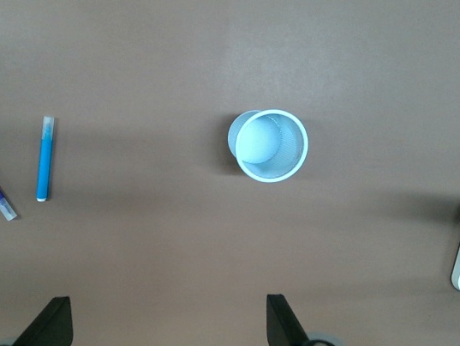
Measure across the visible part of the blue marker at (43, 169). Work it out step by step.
Physical size ≈ 13.1 cm
Edges: (41, 201), (49, 117)
Size in pixels = √((49 - 41)² + (201 - 117)²) = 84 px
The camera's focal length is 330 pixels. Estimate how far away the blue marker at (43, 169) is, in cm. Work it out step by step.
Distance = focal length × physical size / size in pixels = 330 × 13.1 / 84 = 51.5 cm
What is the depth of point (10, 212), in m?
0.524
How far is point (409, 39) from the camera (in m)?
0.464
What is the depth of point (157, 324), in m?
0.575
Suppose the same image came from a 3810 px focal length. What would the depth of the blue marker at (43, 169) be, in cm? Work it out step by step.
Distance = focal length × physical size / size in pixels = 3810 × 13.1 / 84 = 594.2 cm
